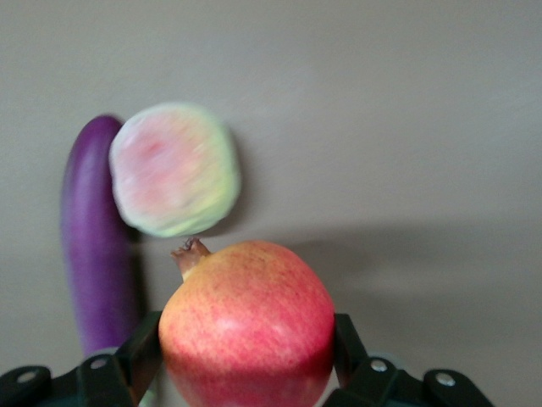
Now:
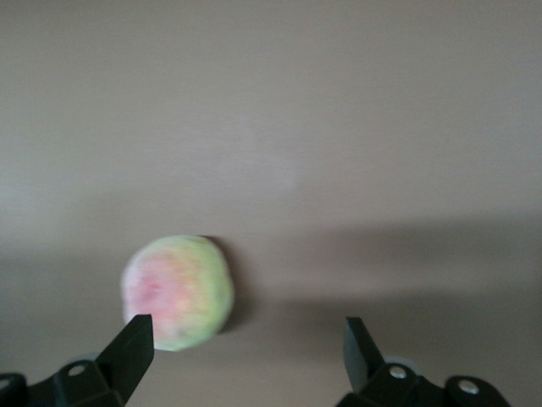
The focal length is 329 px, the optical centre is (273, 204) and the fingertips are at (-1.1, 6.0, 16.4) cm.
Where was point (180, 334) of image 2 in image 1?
[183, 203]
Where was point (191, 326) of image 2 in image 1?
[197, 195]
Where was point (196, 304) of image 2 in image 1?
[203, 169]
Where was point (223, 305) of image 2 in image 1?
[230, 183]
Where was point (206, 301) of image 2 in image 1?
[214, 168]
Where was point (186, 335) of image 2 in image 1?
[190, 206]
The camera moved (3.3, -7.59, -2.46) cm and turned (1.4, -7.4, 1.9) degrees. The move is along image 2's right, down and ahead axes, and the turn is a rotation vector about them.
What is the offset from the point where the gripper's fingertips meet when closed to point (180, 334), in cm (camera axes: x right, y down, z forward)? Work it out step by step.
Same point in image 1: (183, 203)
Lens distortion: small
With the camera's turn undone = (183, 203) rotated by (-1.4, 7.4, -1.9) degrees = (227, 213)
Parallax in y = 213 - 334 = -121 px
Pixels from centre = 213 - 204 = 9 px
Depth = (focal length × move down - pixels from centre × move ahead) / parallax = (329 × (-7.59) - 9 × (-2.46)) / (-121) = (-2497.11 - (-22.14)) / (-121) = -2474.97 / (-121) = 20.5 cm
Right of the camera = (x - centre x) × depth / focal length = (180 - 273) × 20.5 / 329 = -5.8 cm
Down from the camera = (y - centre y) × depth / focal length = (334 - 204) × 20.5 / 329 = 8.1 cm
Offset = (right, down, depth) - fingertips = (-5.8, 8.1, 20.5) - (-1.1, 6.0, 16.4) = (-4.7, 2.1, 4.1) cm
Between the fingers? no
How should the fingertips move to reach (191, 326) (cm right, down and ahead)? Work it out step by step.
Same point in image 1: (197, 195)
Lens distortion: small
With the camera's turn undone = (197, 195) rotated by (-1.4, 7.4, -1.9) degrees = (241, 205)
Parallax in y = 205 - 326 = -121 px
Pixels from centre = 205 - 204 = 1 px
Depth = (focal length × move down - pixels from centre × move ahead) / parallax = (329 × (-7.59) - 1 × (-2.46)) / (-121) = (-2497.11 - (-2.46)) / (-121) = -2494.65 / (-121) = 20.6 cm
Right of the camera = (x - centre x) × depth / focal length = (191 - 273) × 20.6 / 329 = -5.1 cm
Down from the camera = (y - centre y) × depth / focal length = (326 - 204) × 20.6 / 329 = 7.6 cm
Offset = (right, down, depth) - fingertips = (-5.1, 7.6, 20.6) - (-1.1, 6.0, 16.4) = (-4.0, 1.6, 4.2) cm
Between the fingers? no
